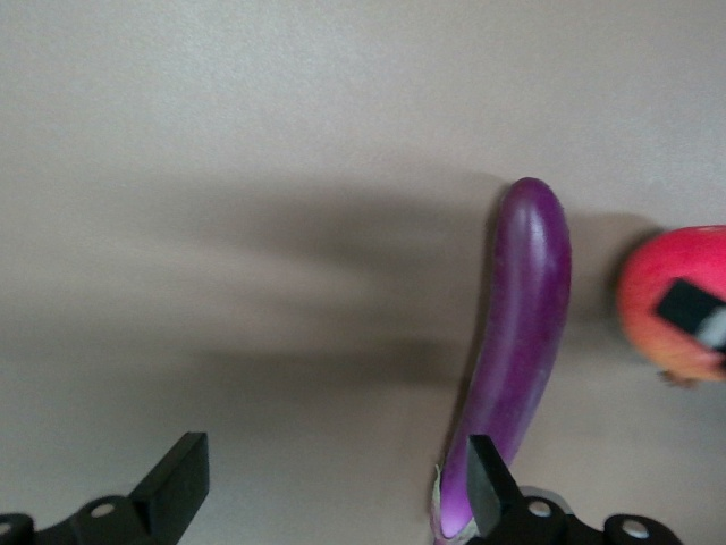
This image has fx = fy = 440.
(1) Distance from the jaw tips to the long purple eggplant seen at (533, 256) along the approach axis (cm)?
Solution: 5.4 cm
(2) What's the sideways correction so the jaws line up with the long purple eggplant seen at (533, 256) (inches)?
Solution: right by 3.6 in
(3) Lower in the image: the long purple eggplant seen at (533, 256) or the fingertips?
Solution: the fingertips
